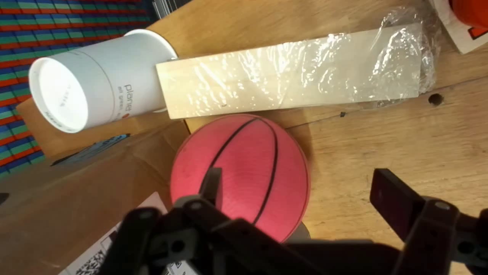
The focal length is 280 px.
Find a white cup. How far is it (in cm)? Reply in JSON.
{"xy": [93, 82], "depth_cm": 21.1}
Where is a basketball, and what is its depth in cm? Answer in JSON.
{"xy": [241, 143], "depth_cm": 21.4}
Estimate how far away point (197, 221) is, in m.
0.10
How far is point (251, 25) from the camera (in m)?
0.25
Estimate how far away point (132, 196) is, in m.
0.23
